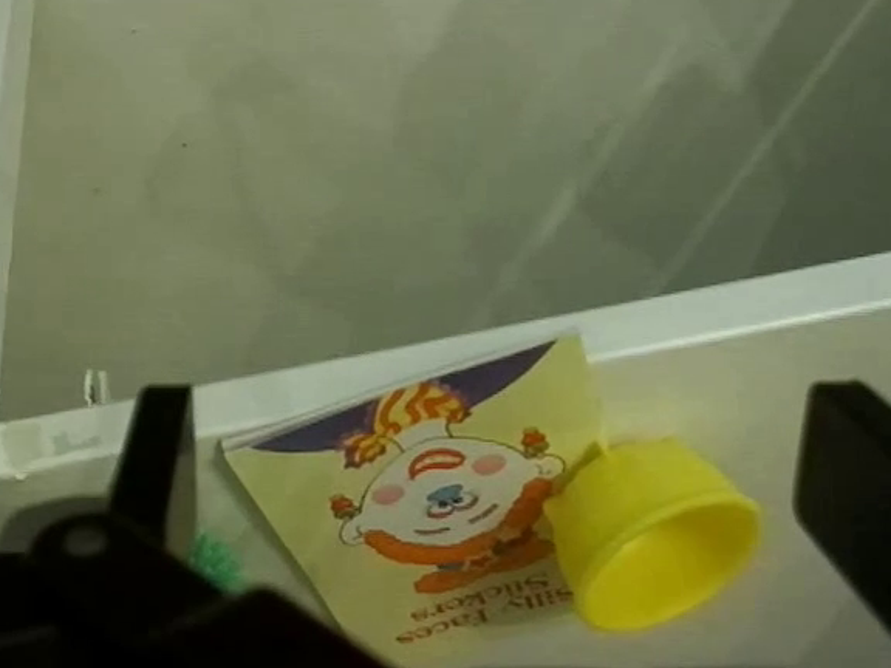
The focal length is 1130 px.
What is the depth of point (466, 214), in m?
0.653
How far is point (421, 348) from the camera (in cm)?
32.4
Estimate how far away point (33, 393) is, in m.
0.712
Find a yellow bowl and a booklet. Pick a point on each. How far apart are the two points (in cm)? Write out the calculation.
Yellow bowl: pixel (655, 532), depth: about 33.2 cm
Booklet: pixel (440, 497), depth: about 34.4 cm
Difference in the image plane: about 6.2 cm
Depth difference = 34.4 - 33.2 = 1.2 cm
Total distance = sqrt(difference in the image plane^2 + depth difference^2) = sqrt(6.2^2 + 1.2^2) = 6.3 cm
